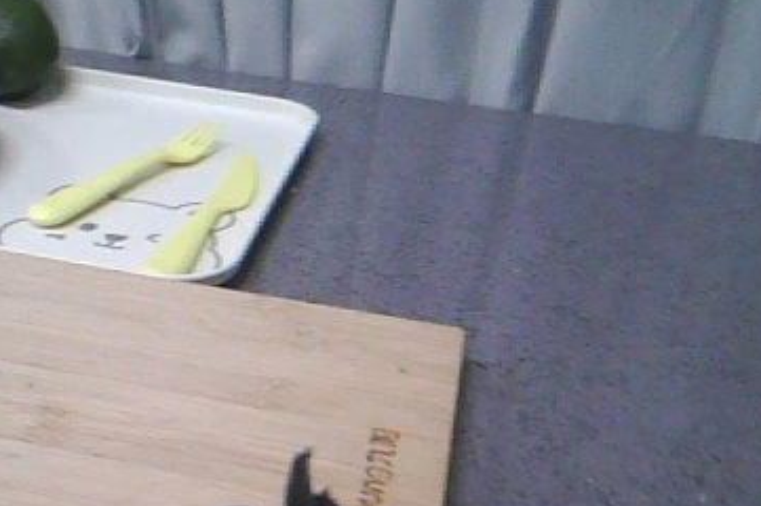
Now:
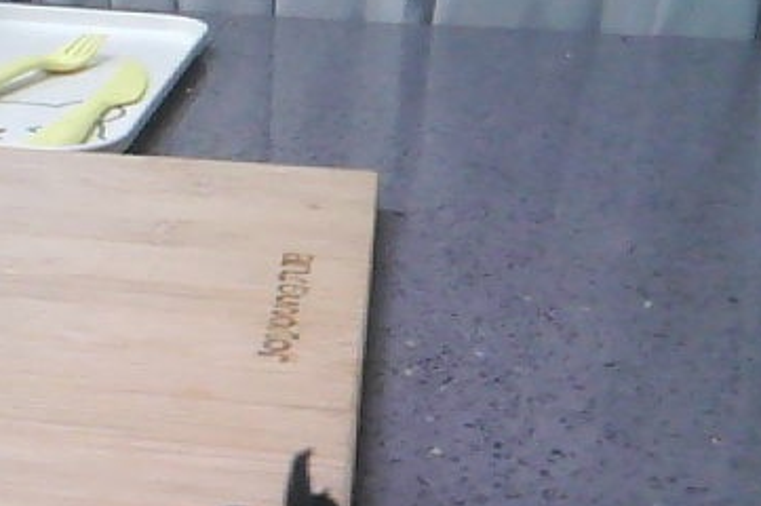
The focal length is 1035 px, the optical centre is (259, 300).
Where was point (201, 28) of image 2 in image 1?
[311, 118]
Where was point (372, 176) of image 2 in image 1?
[458, 334]
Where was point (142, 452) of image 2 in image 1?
out of view
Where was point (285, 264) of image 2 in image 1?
[373, 441]
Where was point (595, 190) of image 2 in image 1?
[671, 347]
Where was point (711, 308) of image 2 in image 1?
out of view
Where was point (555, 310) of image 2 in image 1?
[615, 499]
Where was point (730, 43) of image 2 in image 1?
out of view
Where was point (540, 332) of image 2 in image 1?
out of view
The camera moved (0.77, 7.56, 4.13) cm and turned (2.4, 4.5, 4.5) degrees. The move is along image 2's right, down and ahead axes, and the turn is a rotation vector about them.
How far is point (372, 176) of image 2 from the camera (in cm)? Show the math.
Same point in image 1: (458, 334)
Lens distortion: small
With the camera's turn undone = (458, 334) rotated by (-2.4, -4.5, -4.5) degrees = (379, 364)
Disparity in y = 364 - 176 = 188 px
Pixels from centre = 364 - 300 = 64 px
Depth = (focal length * move down - pixels from centre * move ahead) / disparity = (1035 * 7.56 - 64 * 4.13) / 188 = (7824.6 - 264.32) / 188 = 7560.28 / 188 = 40.2 cm
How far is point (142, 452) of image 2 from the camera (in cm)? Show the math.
Same point in image 1: out of view, so can't triangulate
Estimated depth ≈ 24.0 cm
